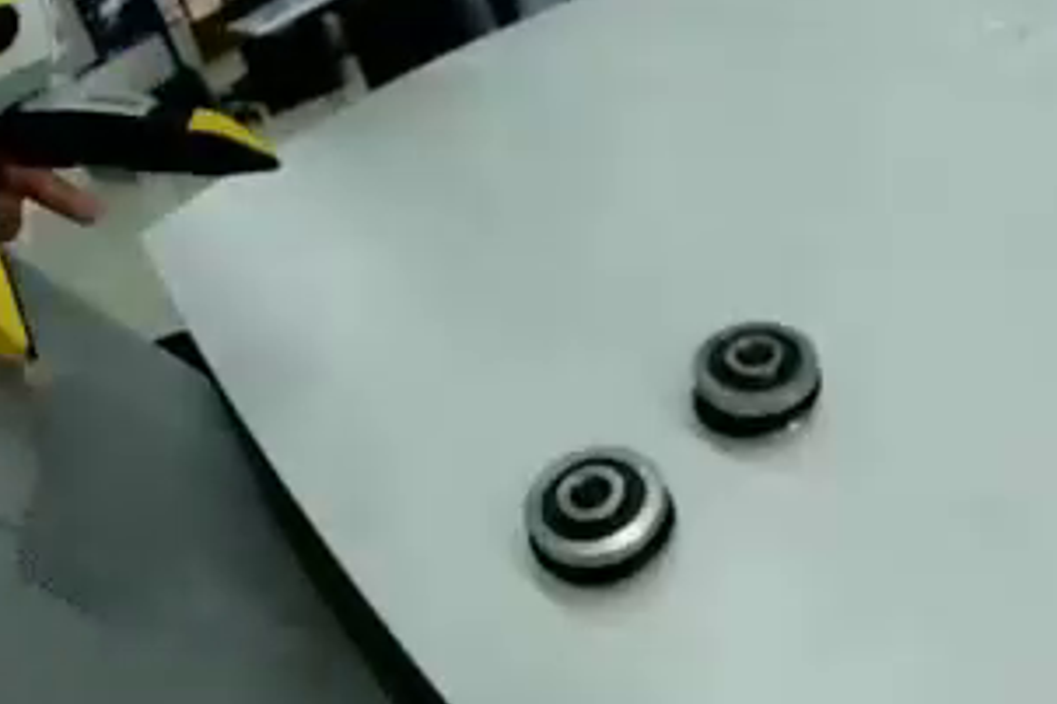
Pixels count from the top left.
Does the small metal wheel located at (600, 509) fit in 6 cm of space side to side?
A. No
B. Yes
B.
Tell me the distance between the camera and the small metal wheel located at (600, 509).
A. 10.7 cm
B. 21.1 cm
B.
